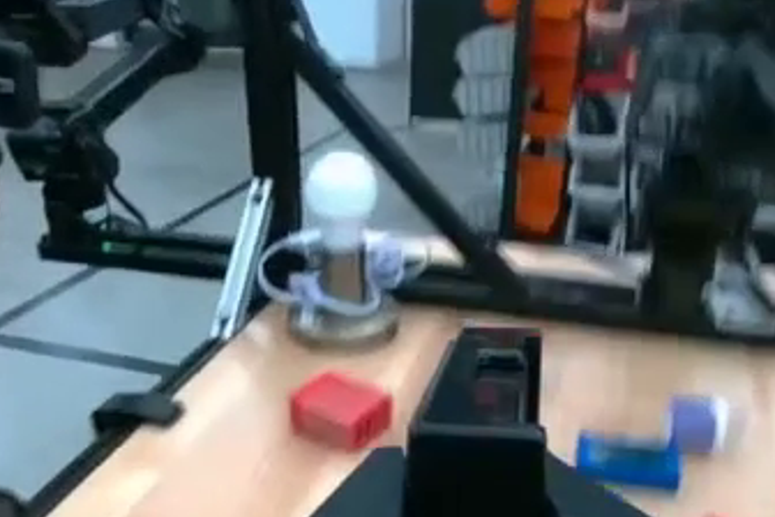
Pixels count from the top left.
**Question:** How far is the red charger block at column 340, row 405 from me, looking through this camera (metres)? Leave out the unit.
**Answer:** 0.495

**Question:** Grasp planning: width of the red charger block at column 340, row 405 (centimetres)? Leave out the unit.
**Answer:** 6.5

